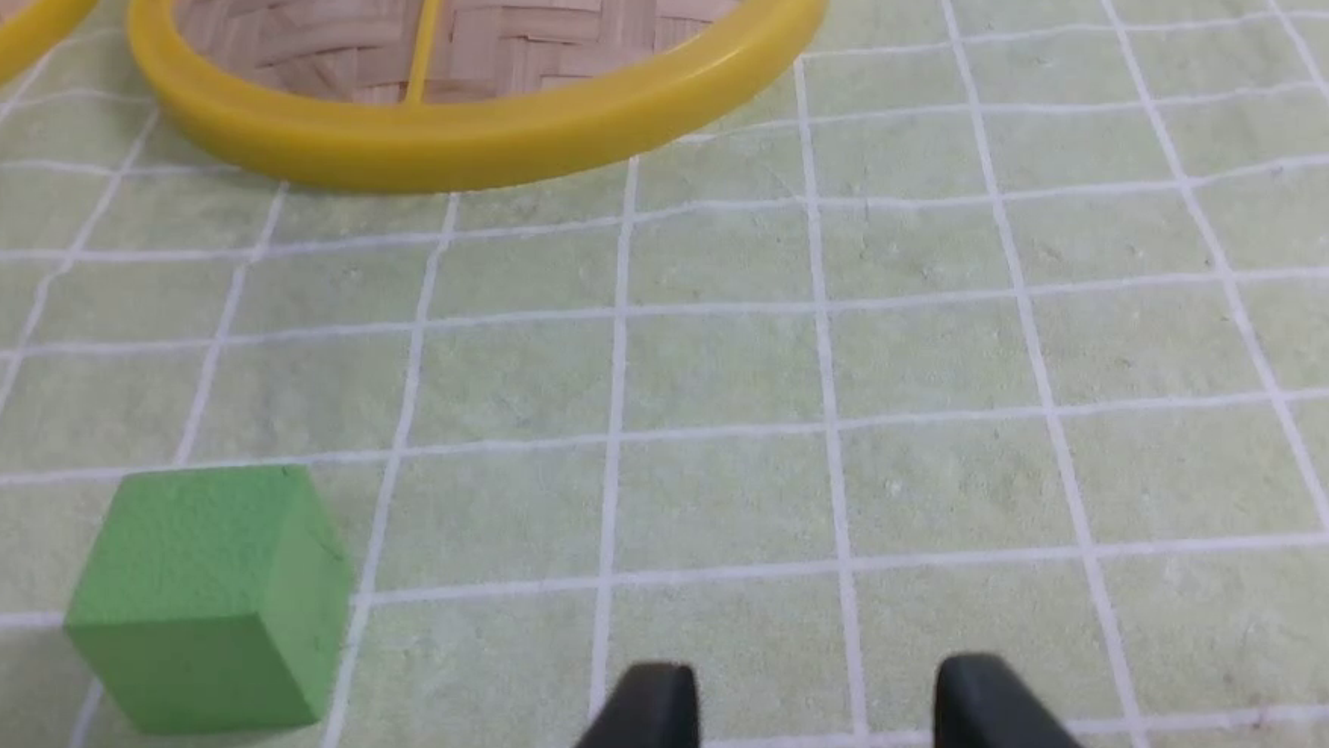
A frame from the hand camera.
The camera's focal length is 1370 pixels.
Question: Does the green cube fit in 3 centimetres of space side to side?
Answer: no

